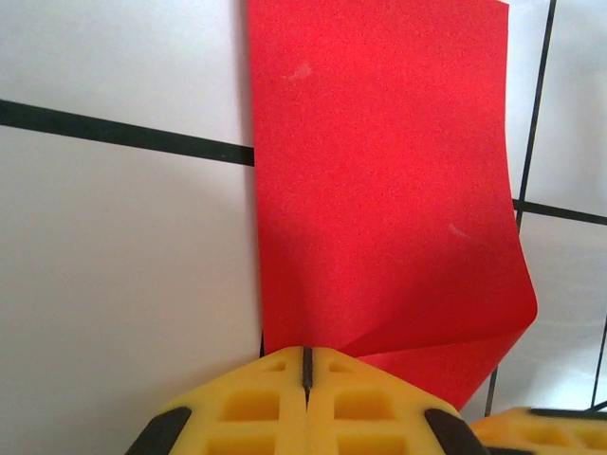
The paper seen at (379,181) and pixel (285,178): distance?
2.9 centimetres
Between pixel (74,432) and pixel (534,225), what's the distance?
16.1 centimetres
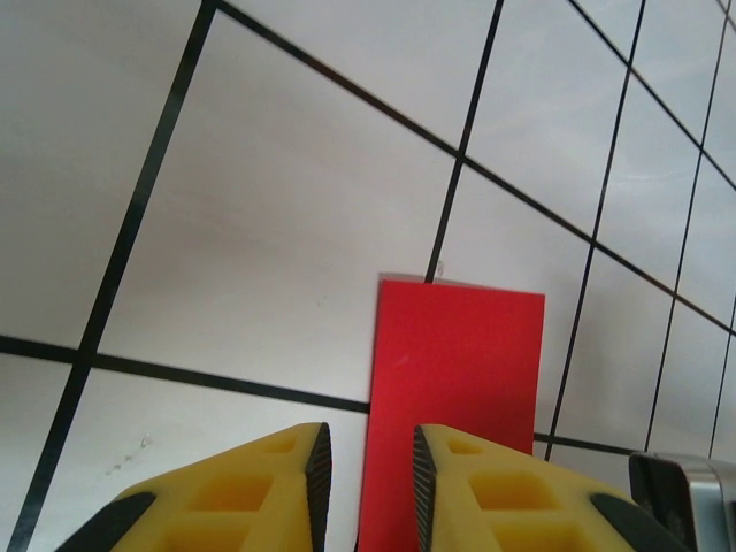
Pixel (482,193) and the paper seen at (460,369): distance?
7.1 centimetres
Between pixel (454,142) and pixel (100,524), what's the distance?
15.9 centimetres
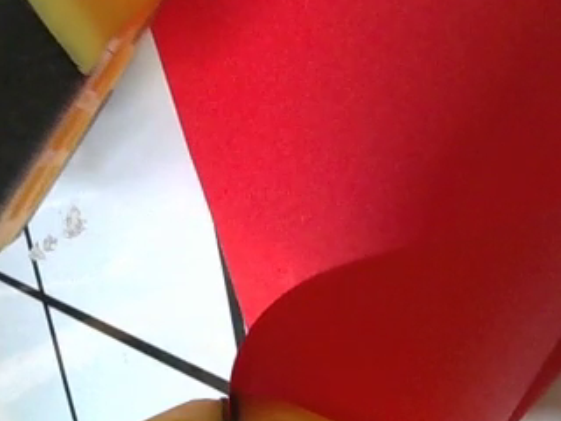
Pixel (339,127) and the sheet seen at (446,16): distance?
2.4 centimetres
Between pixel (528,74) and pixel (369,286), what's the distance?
3.6 centimetres
